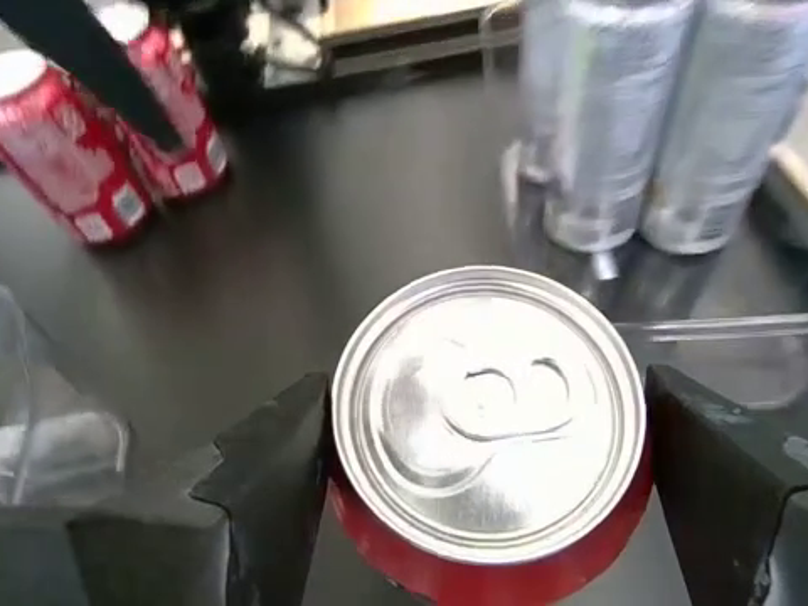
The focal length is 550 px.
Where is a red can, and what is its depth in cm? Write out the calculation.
Location: (487, 423)
Endpoints: (334, 435), (643, 435)
Size in pixels = 643 - 334 = 309 px
True size: about 5.1 cm
Depth = focal length * true size / size in pixels = 550 * 5.1 / 309 = 9.1 cm
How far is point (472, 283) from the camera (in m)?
0.108
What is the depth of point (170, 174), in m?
0.398
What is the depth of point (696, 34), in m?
0.240
